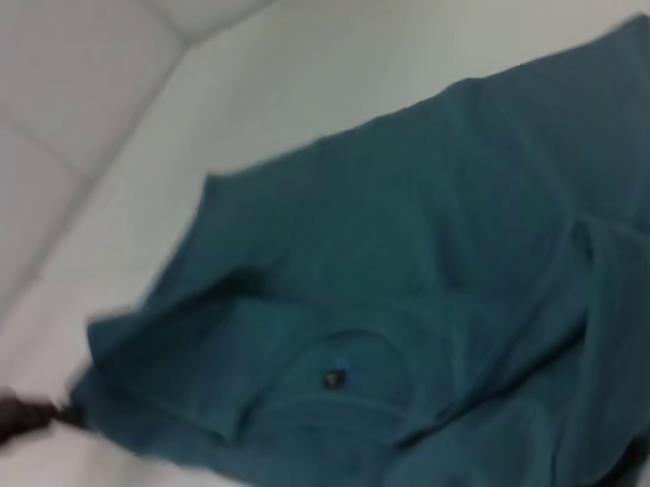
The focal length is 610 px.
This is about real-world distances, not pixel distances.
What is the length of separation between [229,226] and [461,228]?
0.297m

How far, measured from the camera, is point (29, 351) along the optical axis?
76.1 cm

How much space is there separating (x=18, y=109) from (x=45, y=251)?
0.254m

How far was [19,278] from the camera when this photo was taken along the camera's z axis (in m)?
0.944

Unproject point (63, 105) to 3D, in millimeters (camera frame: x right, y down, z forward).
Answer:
(-469, -250, 1089)

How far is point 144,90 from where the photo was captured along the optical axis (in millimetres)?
1225

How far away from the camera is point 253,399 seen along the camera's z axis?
0.476 m

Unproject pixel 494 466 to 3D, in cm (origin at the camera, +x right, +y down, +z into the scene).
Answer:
(8.8, 11.9, 33.6)

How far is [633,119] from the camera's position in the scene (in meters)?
0.454

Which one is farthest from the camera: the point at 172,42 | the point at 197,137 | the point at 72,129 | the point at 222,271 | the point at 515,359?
the point at 172,42

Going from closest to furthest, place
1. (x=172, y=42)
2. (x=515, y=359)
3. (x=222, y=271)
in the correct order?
1. (x=515, y=359)
2. (x=222, y=271)
3. (x=172, y=42)

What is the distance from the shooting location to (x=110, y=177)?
39.77 inches

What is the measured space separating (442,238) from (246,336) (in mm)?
188

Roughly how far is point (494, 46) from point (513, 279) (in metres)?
0.306

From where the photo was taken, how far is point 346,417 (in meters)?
0.421

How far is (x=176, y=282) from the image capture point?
26.00 inches

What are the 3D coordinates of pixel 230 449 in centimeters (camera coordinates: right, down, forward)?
(-7.5, 15.1, 46.1)

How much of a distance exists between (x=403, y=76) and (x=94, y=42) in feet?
2.358

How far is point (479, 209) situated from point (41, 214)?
81.6cm

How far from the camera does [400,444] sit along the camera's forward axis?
0.383 metres

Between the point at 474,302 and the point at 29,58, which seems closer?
the point at 474,302

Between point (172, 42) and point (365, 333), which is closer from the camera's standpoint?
point (365, 333)

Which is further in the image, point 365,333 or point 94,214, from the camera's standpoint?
point 94,214
